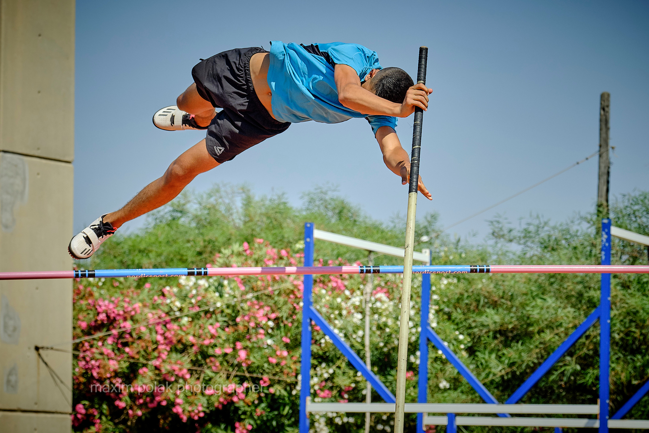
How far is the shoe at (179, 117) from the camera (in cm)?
1005.0
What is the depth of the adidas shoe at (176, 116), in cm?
1005.0
